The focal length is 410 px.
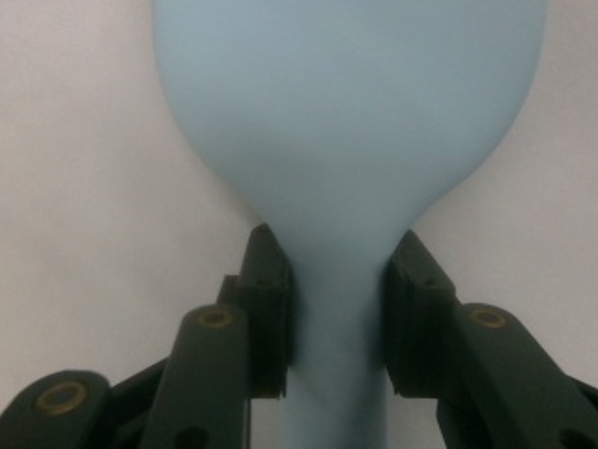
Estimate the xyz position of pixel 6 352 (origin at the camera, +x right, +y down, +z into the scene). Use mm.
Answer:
(-88, 39, 120)

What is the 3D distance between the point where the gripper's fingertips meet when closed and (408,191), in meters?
0.04

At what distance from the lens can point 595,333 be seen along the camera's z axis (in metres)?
0.11

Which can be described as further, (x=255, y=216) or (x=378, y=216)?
(x=255, y=216)

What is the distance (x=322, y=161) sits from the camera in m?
0.07

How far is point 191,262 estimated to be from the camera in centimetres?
11.6

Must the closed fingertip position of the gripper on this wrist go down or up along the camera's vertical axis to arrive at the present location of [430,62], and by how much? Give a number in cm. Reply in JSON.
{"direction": "up", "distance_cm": 3.4}

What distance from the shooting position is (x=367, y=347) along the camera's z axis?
0.267 ft

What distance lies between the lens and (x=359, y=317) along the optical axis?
0.265ft

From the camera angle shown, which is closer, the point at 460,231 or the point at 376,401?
the point at 376,401

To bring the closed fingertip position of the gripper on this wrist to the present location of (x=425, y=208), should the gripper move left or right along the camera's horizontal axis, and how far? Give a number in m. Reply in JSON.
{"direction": "right", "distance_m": 0.019}

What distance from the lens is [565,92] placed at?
10.8 cm

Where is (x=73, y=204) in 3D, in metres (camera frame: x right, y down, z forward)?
(-0.065, -0.006, 0.115)

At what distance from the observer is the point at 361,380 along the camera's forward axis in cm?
8.1

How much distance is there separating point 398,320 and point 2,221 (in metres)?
0.11

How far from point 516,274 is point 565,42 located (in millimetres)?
62

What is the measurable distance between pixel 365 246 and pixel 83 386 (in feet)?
0.17

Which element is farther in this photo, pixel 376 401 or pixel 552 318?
pixel 552 318

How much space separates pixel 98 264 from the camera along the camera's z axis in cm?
11.7

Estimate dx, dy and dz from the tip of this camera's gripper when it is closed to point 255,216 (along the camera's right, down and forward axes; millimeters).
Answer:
(-19, -9, 1)

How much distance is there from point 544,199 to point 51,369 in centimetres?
15.0

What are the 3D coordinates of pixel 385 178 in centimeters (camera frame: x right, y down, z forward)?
(1.6, -0.8, 7.6)

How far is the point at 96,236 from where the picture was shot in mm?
116

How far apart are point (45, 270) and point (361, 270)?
0.310ft

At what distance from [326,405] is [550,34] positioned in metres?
0.11
